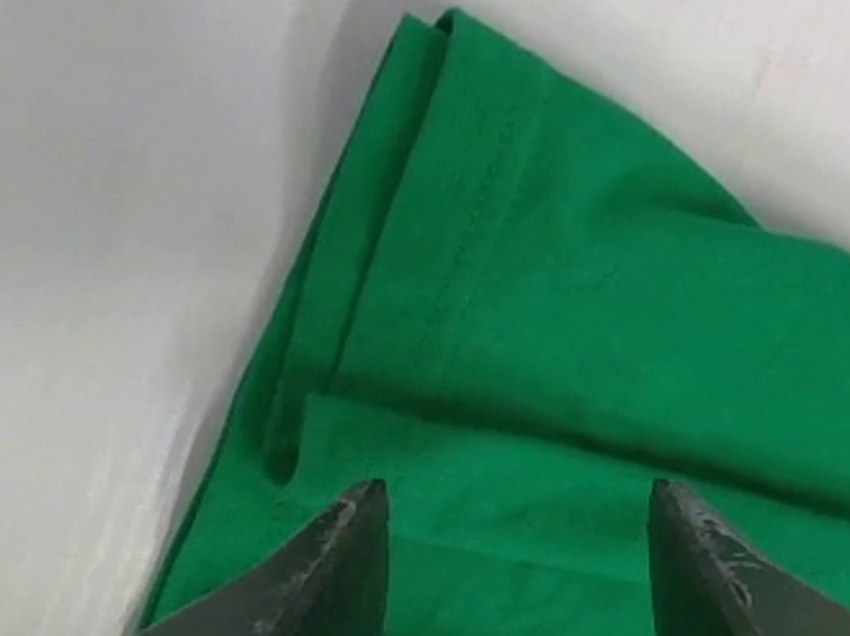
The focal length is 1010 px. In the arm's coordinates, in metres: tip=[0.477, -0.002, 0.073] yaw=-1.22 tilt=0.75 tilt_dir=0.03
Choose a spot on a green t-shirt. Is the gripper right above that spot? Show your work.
Green t-shirt: pixel (534, 318)
Where the gripper would land: (434, 418)
Gap right in the image ~ 0.021 m
Gap up in the image ~ 0.019 m
Image right, in the arm's axes = (cos(yaw), sin(yaw)) = (cos(-1.22), sin(-1.22)) = (0.344, -0.939)
Image up, in the arm's axes = (-sin(yaw), cos(yaw)) = (0.939, 0.344)
Move = gap right * image right + gap up * image up = 0.021 * (0.344, -0.939) + 0.019 * (0.939, 0.344) = (0.025, -0.013) m
New position = tip + move = (0.477, -0.002) + (0.025, -0.013) = (0.502, -0.015) m
Length of the move = sqrt(0.025**2 + (-0.013)**2) = 0.028 m
Lined up (within 0.02 m)? 0.028 >= 0.02, so no
